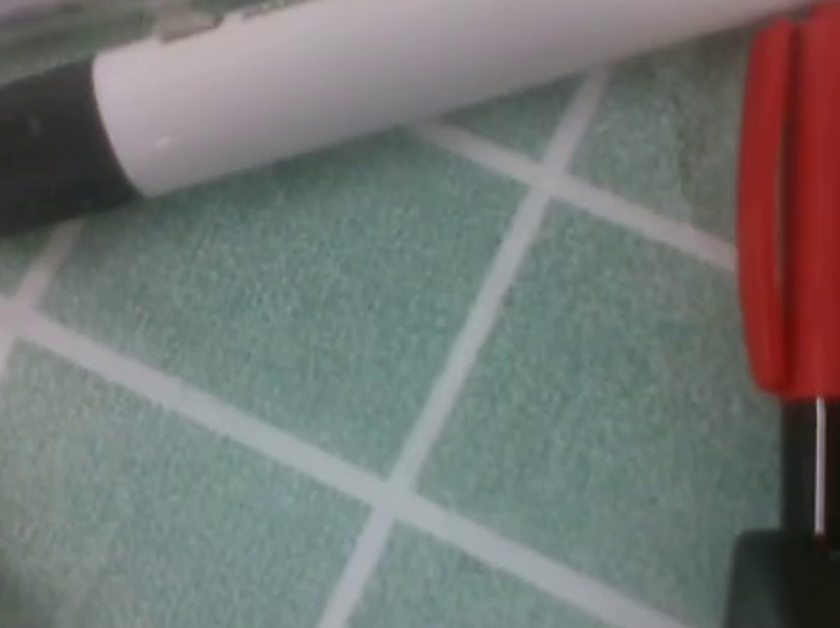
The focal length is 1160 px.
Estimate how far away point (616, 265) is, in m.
0.127
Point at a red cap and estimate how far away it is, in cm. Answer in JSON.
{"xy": [823, 146], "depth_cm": 11.2}
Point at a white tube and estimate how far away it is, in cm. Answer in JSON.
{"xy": [485, 18], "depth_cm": 11.2}
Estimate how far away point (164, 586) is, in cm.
13.0
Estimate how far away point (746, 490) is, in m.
0.124
